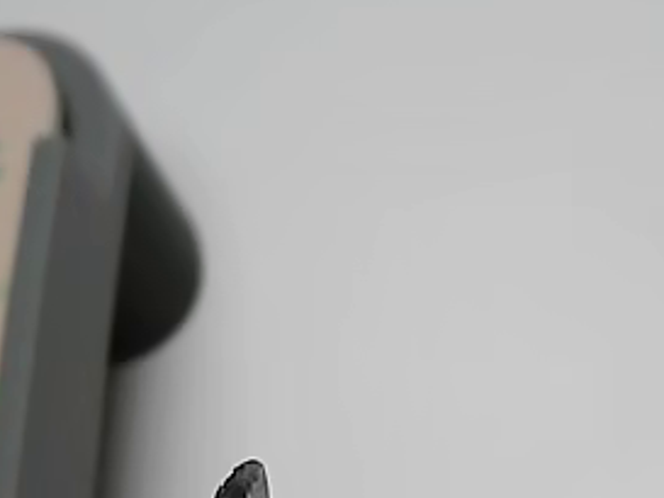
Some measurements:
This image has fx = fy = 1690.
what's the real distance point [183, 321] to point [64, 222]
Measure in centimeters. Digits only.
5.0
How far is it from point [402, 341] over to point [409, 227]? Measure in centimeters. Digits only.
2.1
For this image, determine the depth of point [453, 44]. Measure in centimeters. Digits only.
29.7
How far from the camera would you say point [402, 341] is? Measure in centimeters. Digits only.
27.0
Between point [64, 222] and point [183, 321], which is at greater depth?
point [183, 321]
